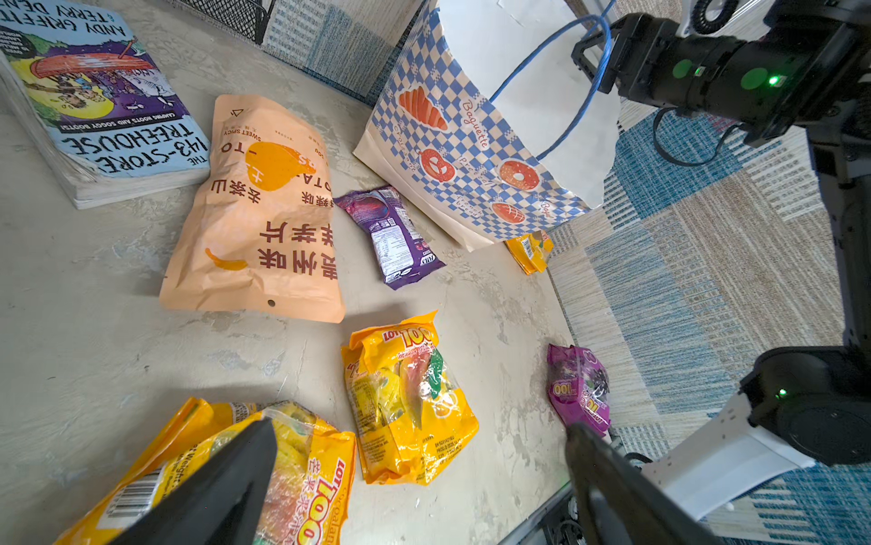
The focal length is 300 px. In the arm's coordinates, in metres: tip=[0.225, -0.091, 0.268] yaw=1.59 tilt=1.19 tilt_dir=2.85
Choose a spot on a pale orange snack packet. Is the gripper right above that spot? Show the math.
Pale orange snack packet: at (255, 252)
Spot straight below the gripper: (229, 476)
Offset right in the image ≈ -0.042 m (measured in the arm's xy plane; from this camera angle, the point appears right of the landing spot)
Offset up in the image ≈ 0.178 m
Image right, in the arm's axes = (cos(yaw), sin(yaw)) = (cos(1.59), sin(1.59)) = (-0.019, 1.000)
Image up, in the arm's axes = (-sin(yaw), cos(yaw)) = (-1.000, -0.019)
Move = offset right × image right + offset up × image up = -0.042 × (-0.019, 1.000) + 0.178 × (-1.000, -0.019) = (-0.177, -0.045) m
New position = tip + move = (0.225, -0.091) + (-0.177, -0.045) = (0.048, -0.136) m
Length of the move = √((-0.177)² + (-0.045)²) = 0.183 m
Lined up (within 0.02 m)? 0.183 ≥ 0.02, so no
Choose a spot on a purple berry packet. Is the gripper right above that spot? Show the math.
Purple berry packet: at (406, 258)
Spot straight below the gripper: (229, 476)
Offset right in the image ≈ 0.153 m
Offset up in the image ≈ 0.263 m
Image right, in the arm's axes = (cos(yaw), sin(yaw)) = (cos(1.59), sin(1.59)) = (-0.019, 1.000)
Image up, in the arm's axes = (-sin(yaw), cos(yaw)) = (-1.000, -0.019)
Move = offset right × image right + offset up × image up = 0.153 × (-0.019, 1.000) + 0.263 × (-1.000, -0.019) = (-0.266, 0.148) m
New position = tip + move = (0.225, -0.091) + (-0.266, 0.148) = (-0.041, 0.057) m
Length of the move = √((-0.266)² + 0.148²) = 0.304 m
Lined up (within 0.02 m)? 0.304 ≥ 0.02, so no
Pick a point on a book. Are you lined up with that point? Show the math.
Book: at (122, 142)
Spot straight below the gripper: (229, 476)
Offset right in the image ≈ -0.175 m
Offset up in the image ≈ 0.240 m
Image right, in the arm's axes = (cos(yaw), sin(yaw)) = (cos(1.59), sin(1.59)) = (-0.019, 1.000)
Image up, in the arm's axes = (-sin(yaw), cos(yaw)) = (-1.000, -0.019)
Move = offset right × image right + offset up × image up = -0.175 × (-0.019, 1.000) + 0.240 × (-1.000, -0.019) = (-0.237, -0.180) m
New position = tip + move = (0.225, -0.091) + (-0.237, -0.180) = (-0.012, -0.271) m
Length of the move = √((-0.237)² + (-0.180)²) = 0.298 m
Lined up (within 0.02 m)? 0.298 ≥ 0.02, so no
